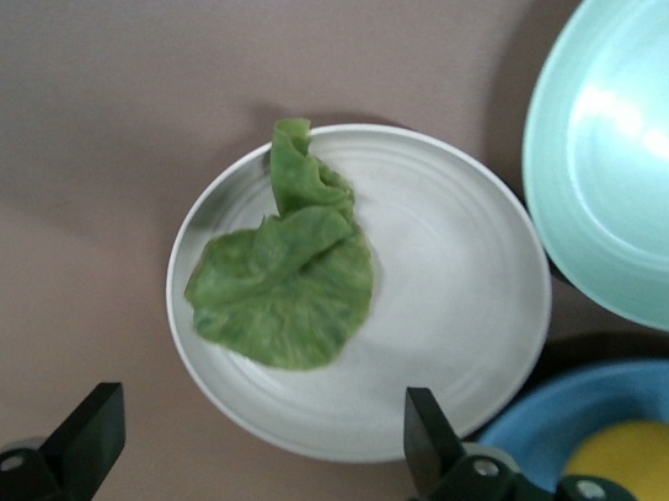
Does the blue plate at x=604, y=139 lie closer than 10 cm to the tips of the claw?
no

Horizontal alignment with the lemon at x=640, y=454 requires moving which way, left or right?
right

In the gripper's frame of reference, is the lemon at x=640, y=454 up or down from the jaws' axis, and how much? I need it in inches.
down 2.5 in

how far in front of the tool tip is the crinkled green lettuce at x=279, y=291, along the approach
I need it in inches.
4.0 in

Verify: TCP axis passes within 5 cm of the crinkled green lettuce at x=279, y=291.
yes

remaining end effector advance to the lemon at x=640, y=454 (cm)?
7.7 cm

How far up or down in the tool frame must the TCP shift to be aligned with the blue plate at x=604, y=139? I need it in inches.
up 3.9 in

